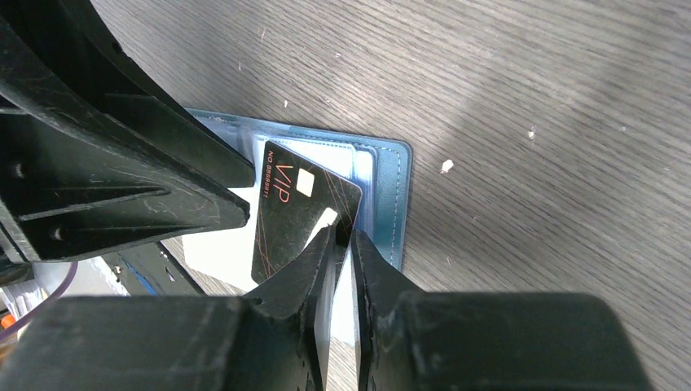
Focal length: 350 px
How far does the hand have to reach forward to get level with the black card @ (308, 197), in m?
0.019 m

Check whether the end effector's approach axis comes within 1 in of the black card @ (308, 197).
Yes

